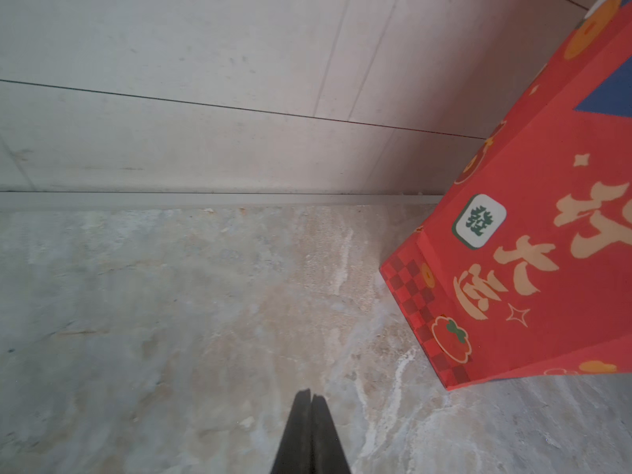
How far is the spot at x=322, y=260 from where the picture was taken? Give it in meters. 0.257 m.
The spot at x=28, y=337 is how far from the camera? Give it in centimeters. The camera is 15.5 cm from the spot at x=28, y=337.
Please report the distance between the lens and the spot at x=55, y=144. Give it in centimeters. The spot at x=55, y=144 sits about 21.1 cm away.
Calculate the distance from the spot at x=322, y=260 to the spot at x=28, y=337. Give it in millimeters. roughly 214 mm
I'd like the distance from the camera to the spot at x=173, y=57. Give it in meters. I'd say 0.193 m.
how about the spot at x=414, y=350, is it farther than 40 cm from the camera Nope
